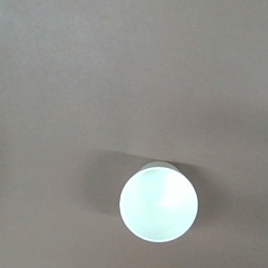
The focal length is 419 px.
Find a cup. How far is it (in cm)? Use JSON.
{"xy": [158, 202], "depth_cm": 41.3}
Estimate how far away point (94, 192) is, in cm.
49.9
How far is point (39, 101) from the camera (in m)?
0.48
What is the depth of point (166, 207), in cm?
41.3
